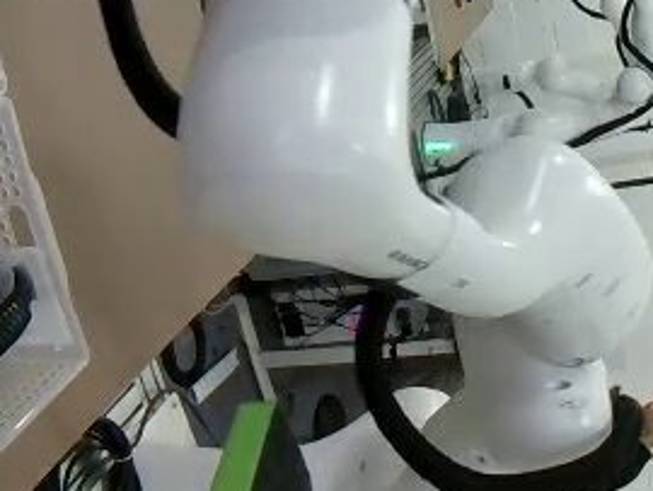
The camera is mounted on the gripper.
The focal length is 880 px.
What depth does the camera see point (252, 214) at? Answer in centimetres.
35.7 centimetres
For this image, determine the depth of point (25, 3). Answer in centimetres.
73.8 centimetres
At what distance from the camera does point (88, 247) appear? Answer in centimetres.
80.8 centimetres
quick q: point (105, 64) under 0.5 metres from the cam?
no
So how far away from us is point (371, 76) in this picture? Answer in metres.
0.350 metres
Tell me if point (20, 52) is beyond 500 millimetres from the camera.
yes
